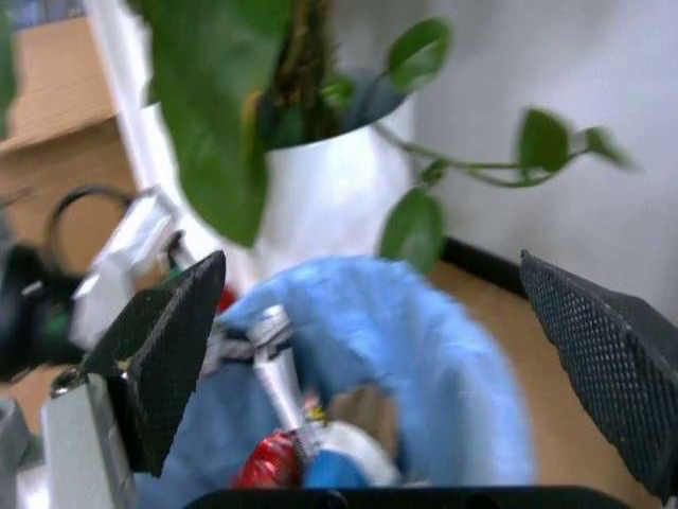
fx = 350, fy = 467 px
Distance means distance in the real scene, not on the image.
<question>Based on this photo, what's the distance between the spot at (560, 88) and the spot at (645, 106)?</question>
<answer>4.9 inches</answer>
<question>What's the camera's distance to the spot at (645, 106)?</question>
<answer>21.4 inches</answer>
<question>how about the spot at (570, 74), is it farther than 45 inches from the camera</question>
<answer>No</answer>
<question>How far from the camera would you say the spot at (360, 199) is?</question>
<answer>19.2 inches</answer>
<question>which one closer to camera, the spot at (281, 240) or the spot at (600, 169)?</question>
<answer>The spot at (281, 240)</answer>
<question>Compute the depth of the spot at (560, 88) in camera coordinates.</question>
<answer>24.4 inches</answer>
<question>the depth at the spot at (621, 239)?</question>
<answer>24.7 inches</answer>
